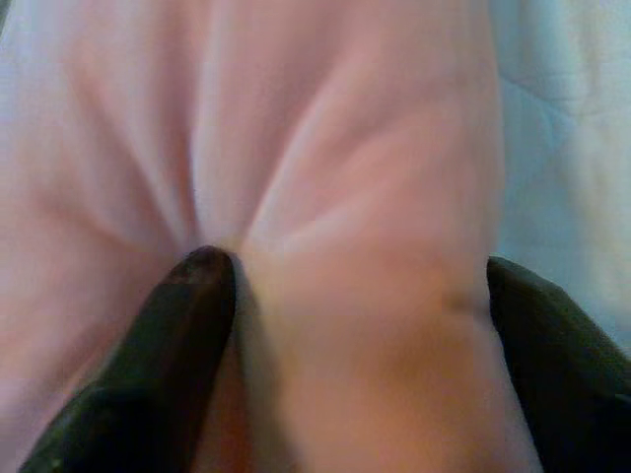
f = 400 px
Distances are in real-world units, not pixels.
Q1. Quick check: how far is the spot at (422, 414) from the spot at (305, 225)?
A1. approximately 0.043 metres

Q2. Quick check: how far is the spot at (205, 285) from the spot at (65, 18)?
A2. approximately 0.068 metres

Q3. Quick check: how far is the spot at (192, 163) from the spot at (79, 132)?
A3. approximately 0.026 metres

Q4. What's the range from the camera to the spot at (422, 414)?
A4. approximately 0.072 metres

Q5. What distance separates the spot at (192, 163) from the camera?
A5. approximately 0.091 metres

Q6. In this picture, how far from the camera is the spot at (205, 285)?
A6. approximately 0.080 metres

